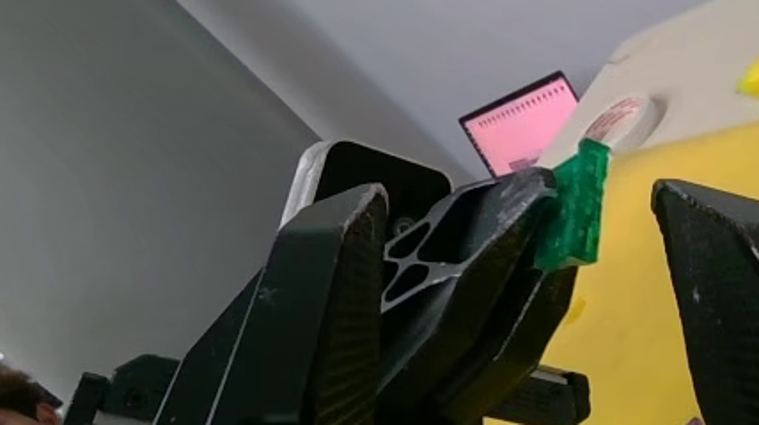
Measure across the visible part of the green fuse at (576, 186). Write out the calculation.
Physical size ~ 1.8 cm
Edge pixels: (565, 265), (583, 141)
Size in the image = sqrt((583 - 565)**2 + (265 - 141)**2) = 125 px
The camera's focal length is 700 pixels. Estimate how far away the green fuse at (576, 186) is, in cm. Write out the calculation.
Distance = focal length * physical size / size in the image = 700 * 1.8 / 125 = 10.1 cm
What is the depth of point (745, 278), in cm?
7.4
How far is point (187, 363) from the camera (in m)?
0.065
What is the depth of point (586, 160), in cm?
10.1
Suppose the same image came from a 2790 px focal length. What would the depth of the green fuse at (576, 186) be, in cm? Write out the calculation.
Distance = focal length * physical size / size in the image = 2790 * 1.8 / 125 = 40.2 cm
